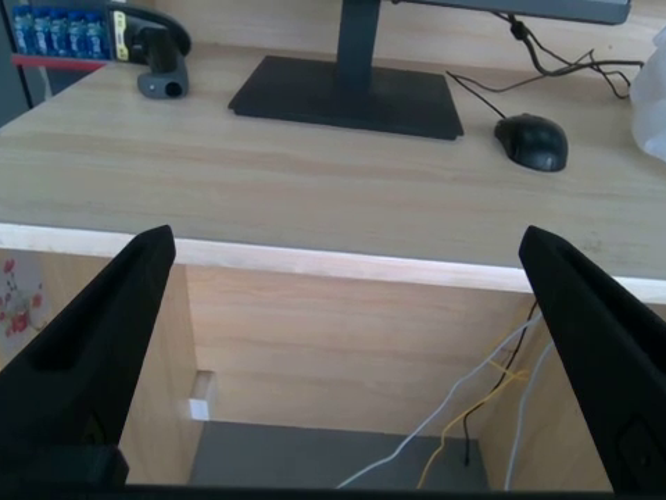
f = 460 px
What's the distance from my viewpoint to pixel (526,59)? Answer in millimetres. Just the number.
690
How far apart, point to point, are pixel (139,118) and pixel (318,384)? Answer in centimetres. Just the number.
83.1
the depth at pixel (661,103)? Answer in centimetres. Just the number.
43.4
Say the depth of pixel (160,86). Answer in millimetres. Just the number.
447
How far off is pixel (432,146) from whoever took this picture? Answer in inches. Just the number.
16.7
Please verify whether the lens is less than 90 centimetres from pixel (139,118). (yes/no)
yes
